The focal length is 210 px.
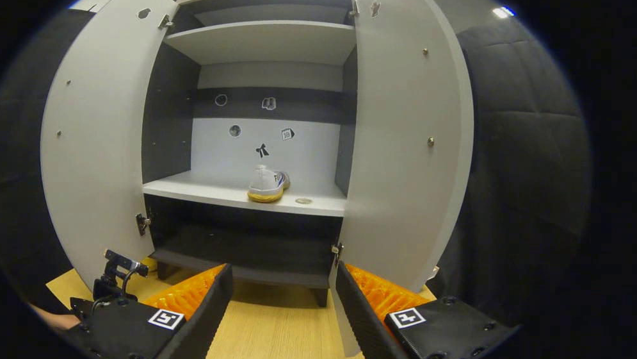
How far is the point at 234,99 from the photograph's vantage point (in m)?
0.56

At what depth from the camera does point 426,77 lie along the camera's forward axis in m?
0.15

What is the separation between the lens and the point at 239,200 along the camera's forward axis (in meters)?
0.38

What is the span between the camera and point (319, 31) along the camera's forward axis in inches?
14.15

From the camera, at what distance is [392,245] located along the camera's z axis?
198 mm

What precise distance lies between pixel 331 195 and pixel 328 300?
327 millimetres

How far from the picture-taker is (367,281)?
0.384 ft

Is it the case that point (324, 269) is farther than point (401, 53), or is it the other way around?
point (324, 269)

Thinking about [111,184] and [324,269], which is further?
[324,269]

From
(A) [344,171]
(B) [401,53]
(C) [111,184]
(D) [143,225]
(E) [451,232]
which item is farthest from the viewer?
(A) [344,171]

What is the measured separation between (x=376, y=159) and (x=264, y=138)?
16.79 inches

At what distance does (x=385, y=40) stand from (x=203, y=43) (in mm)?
472

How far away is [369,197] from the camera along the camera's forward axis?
0.29m

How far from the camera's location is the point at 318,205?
1.333ft

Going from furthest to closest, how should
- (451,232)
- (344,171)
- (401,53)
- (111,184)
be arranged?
(344,171) > (111,184) > (401,53) > (451,232)

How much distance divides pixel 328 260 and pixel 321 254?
35 millimetres

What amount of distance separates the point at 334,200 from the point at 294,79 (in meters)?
0.44

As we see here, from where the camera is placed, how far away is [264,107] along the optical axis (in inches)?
22.83

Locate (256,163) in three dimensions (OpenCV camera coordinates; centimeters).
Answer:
(-19.3, -5.6, 61.7)

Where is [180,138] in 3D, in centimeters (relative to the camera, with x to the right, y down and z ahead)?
(-40.9, -14.5, 50.1)

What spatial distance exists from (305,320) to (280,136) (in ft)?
1.92

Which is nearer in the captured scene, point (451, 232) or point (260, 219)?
point (451, 232)

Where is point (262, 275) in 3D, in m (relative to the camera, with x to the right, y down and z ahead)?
(-0.115, 0.241, 0.394)
